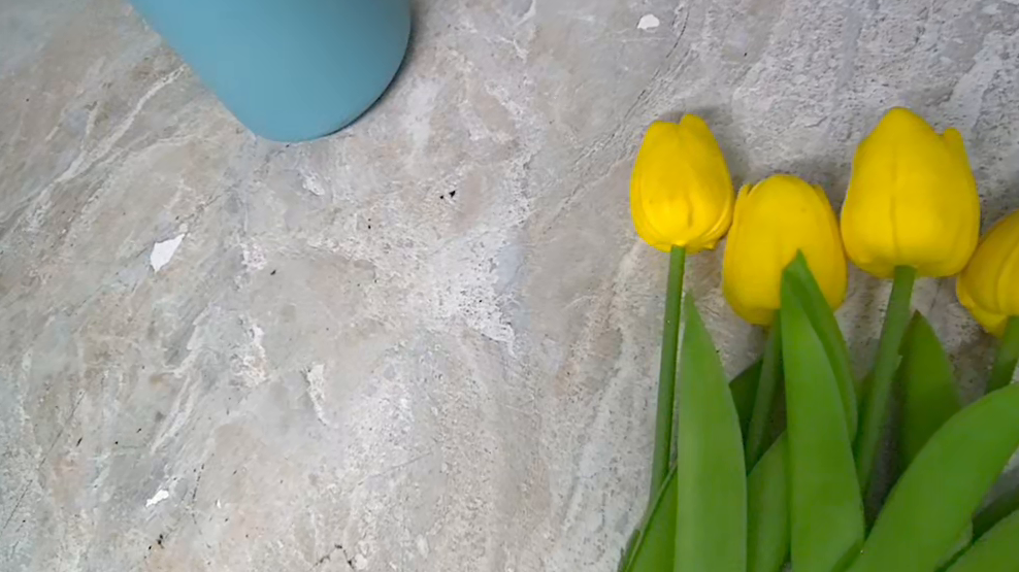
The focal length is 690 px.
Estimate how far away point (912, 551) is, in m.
0.176
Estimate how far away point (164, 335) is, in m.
0.329
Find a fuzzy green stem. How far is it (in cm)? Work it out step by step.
Position in the image: (905, 273)
Edges: (859, 477), (907, 266)
Size in pixels = sqrt((907 - 859)^2 + (477 - 266)^2) = 216 px
Physical size: about 5.8 cm
Distance = focal length * physical size / size in pixels = 690 * 5.8 / 216 = 18.5 cm
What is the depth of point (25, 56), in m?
0.480
